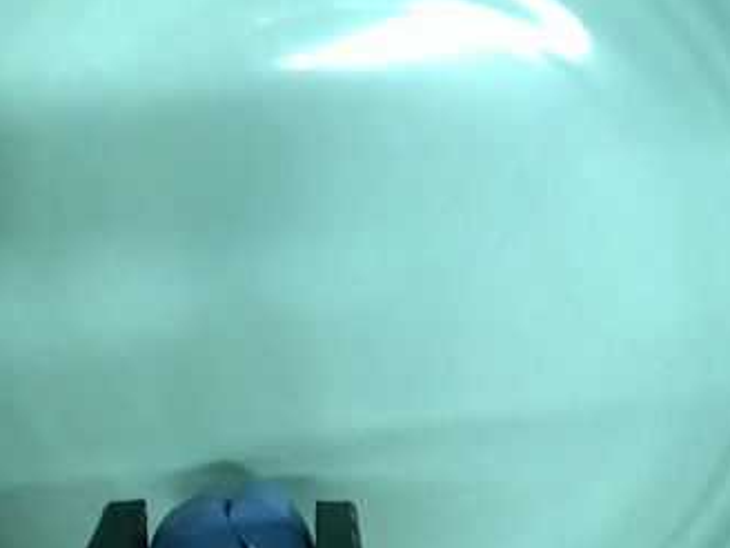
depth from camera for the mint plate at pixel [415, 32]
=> 5.9 in.
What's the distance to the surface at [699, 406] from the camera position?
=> 6.7 in.
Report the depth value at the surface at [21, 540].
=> 6.4 in.
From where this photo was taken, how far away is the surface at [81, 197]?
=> 6.0 in.
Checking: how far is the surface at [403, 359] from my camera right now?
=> 6.5 in.
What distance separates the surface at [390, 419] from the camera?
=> 6.6 in.
